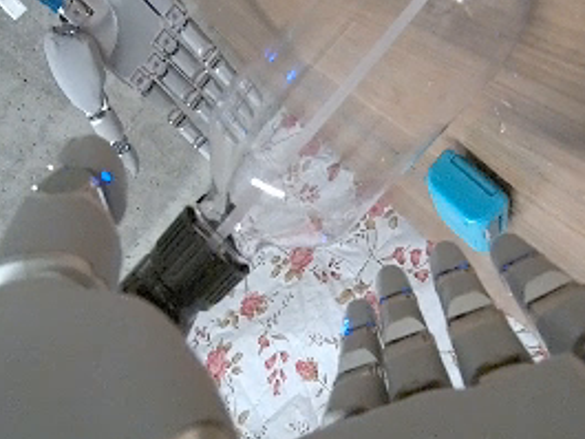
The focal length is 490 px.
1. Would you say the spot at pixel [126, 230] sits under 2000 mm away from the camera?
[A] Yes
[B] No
[A] Yes
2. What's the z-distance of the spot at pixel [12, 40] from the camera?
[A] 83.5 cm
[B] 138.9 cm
[A] 83.5 cm
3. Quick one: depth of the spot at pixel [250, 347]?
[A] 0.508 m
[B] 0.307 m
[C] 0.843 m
[C] 0.843 m
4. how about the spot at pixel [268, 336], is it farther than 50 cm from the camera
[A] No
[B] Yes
[B] Yes
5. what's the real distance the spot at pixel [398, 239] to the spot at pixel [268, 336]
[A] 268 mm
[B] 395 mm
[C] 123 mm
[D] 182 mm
[A] 268 mm
